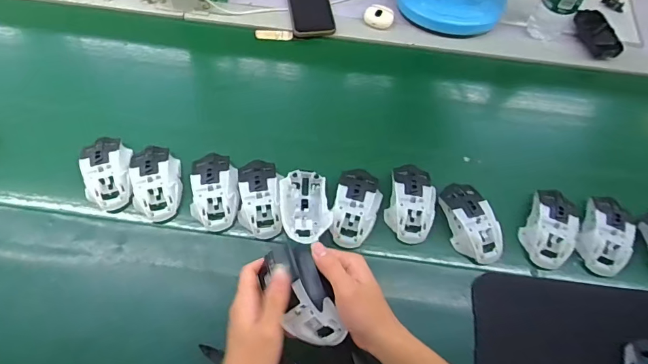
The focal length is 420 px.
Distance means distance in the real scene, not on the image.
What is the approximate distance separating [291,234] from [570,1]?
58.5cm

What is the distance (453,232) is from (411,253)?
0.221 feet

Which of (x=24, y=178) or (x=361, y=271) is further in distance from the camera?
(x=24, y=178)

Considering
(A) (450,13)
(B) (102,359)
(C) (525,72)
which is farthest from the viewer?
(C) (525,72)

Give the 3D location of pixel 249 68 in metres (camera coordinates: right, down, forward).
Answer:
(-0.186, -0.285, 1.055)

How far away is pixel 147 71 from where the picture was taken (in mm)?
741

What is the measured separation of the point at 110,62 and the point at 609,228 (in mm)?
817

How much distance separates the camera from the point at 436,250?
582mm

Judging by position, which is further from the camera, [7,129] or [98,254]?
[7,129]

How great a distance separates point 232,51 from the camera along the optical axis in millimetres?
1033

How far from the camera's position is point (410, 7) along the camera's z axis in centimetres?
77.6

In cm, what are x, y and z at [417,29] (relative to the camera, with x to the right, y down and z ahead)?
(17.4, -28.3, 78.7)

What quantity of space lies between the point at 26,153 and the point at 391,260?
23.53 inches

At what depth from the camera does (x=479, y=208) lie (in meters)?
0.578

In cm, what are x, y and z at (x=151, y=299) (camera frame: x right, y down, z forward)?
(-21.7, 14.8, 52.5)

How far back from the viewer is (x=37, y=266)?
0.537m

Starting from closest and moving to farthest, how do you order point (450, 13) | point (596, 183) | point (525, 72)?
1. point (450, 13)
2. point (525, 72)
3. point (596, 183)

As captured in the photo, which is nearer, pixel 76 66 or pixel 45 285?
pixel 45 285

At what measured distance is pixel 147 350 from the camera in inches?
19.79

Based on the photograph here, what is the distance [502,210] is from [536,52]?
2.155 feet

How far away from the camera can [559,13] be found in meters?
0.721

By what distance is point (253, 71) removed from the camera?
3.465ft

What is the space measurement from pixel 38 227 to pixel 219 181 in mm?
250
